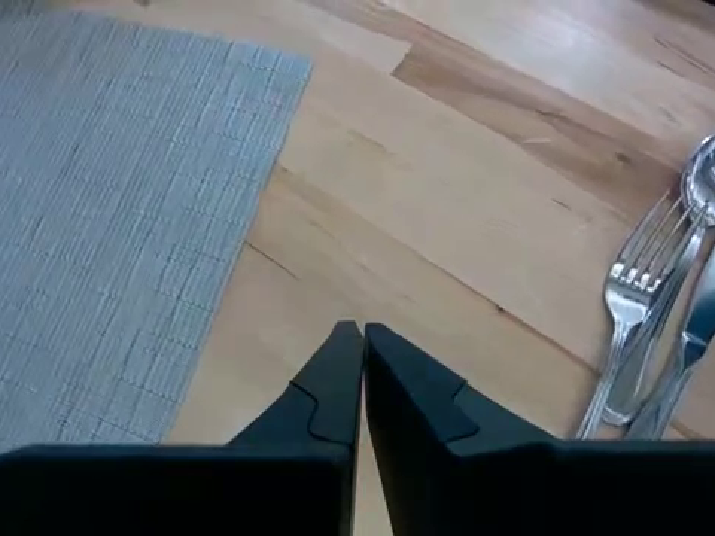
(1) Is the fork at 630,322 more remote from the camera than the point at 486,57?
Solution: No
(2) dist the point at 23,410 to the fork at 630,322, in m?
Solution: 0.349 m
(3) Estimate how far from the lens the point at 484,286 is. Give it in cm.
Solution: 28.0 cm
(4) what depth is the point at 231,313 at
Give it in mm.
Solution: 285 mm
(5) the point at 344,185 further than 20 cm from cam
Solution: Yes
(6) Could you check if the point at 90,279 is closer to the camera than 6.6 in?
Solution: No
